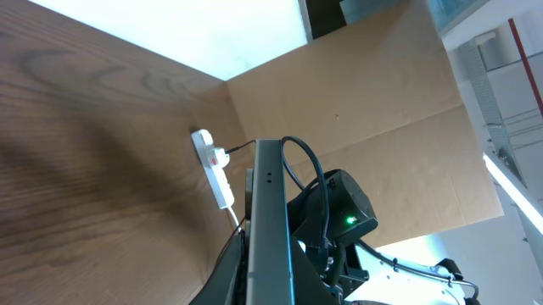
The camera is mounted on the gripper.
sensor-to-surface at x=439, y=69 distance	93.3 centimeters
distant one of the surface at x=379, y=228, the socket seen at x=211, y=165	the surface at x=379, y=228
camera-to-surface at x=243, y=237 distance	9.0 centimeters
